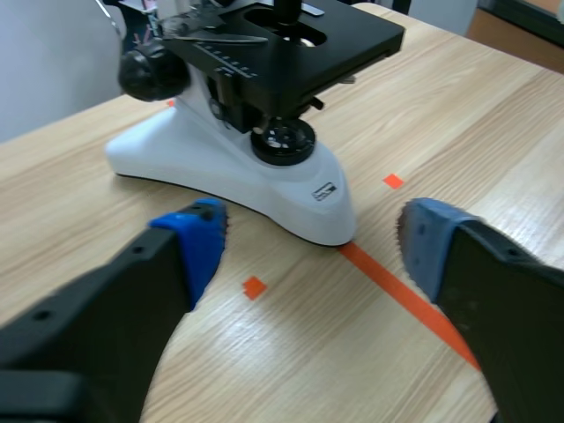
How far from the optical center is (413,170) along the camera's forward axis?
42.9 cm

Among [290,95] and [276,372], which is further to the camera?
[276,372]

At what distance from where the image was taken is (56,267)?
13.34 inches

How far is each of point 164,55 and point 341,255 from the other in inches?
9.88

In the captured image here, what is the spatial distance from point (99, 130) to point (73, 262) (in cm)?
21.6

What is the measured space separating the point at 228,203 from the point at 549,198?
37.2 centimetres

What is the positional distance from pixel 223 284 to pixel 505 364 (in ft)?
0.88

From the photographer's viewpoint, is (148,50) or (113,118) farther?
(113,118)

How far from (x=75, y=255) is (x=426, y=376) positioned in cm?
34.6

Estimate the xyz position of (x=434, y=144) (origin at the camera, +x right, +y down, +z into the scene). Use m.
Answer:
(0.199, -0.099, 0.461)

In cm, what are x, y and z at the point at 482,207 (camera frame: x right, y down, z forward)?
(22.5, -1.2, 39.2)

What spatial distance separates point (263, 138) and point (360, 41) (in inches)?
4.78

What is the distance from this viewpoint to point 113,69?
1.34 meters

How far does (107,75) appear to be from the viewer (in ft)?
4.38

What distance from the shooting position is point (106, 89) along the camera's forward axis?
135.6cm

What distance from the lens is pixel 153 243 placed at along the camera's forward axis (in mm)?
97

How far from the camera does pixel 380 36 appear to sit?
252 millimetres

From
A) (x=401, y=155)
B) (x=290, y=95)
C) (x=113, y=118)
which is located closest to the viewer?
(x=290, y=95)

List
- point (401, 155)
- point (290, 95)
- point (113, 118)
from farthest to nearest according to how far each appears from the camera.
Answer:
point (113, 118), point (401, 155), point (290, 95)

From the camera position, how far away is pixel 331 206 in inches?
12.80

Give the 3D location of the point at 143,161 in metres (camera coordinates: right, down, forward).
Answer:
(-0.156, -0.062, 0.381)

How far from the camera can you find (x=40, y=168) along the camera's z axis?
1.400ft

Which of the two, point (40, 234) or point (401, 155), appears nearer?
point (40, 234)
